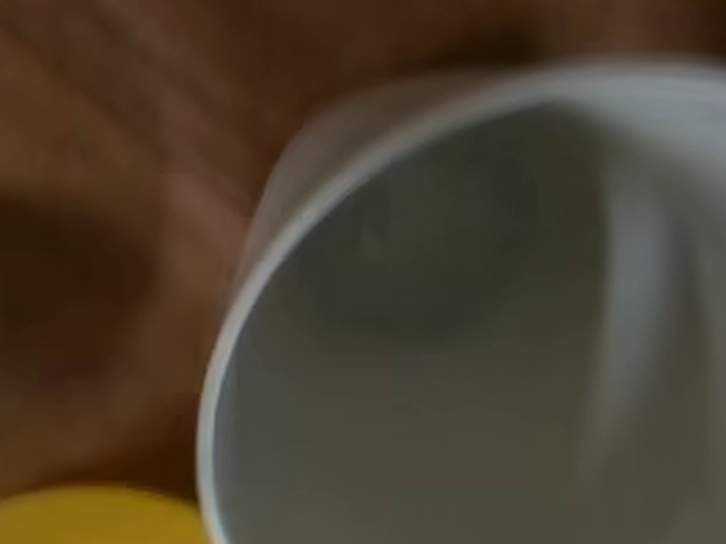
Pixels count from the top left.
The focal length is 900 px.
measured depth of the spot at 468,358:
16.9 cm
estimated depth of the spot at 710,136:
10.9 cm
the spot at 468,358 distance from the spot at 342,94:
5.4 cm
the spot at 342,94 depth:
16.6 cm
